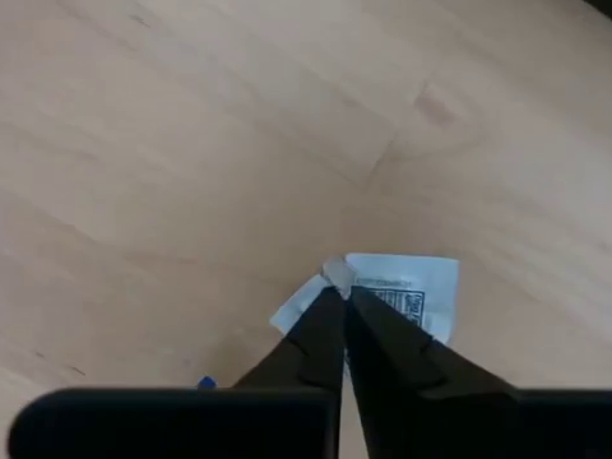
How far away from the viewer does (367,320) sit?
0.270ft

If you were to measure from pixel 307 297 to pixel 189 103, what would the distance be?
0.054m

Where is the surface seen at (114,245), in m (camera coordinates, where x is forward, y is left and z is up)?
(0.102, 0.048, -0.004)

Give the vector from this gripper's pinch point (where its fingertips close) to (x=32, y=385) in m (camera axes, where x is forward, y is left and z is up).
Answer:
(0.002, 0.085, -0.024)

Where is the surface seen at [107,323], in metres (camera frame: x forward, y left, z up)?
(0.107, 0.052, -0.025)

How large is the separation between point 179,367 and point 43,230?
4.9 centimetres

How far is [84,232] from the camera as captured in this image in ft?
0.332

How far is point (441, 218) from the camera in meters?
0.100

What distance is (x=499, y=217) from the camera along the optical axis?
100mm

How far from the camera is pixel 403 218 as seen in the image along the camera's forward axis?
3.95 inches

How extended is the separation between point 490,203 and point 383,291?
33 millimetres

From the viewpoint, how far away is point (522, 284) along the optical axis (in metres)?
0.104

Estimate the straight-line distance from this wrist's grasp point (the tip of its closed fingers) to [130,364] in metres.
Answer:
0.059

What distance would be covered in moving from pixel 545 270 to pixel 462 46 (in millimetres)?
58

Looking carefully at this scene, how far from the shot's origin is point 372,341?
0.076 m

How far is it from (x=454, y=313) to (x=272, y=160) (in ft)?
0.197

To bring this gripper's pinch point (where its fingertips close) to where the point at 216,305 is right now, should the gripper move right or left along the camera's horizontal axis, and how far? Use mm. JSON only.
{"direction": "left", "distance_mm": 33}

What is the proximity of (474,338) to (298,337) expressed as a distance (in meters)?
0.058

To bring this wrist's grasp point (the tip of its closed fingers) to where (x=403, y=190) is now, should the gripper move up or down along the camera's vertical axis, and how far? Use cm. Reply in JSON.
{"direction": "up", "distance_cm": 2.8}

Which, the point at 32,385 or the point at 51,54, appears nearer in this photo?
the point at 51,54

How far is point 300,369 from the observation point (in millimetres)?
62

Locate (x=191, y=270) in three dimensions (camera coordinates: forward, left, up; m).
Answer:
(0.103, 0.029, -0.010)

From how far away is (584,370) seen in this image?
0.361 ft
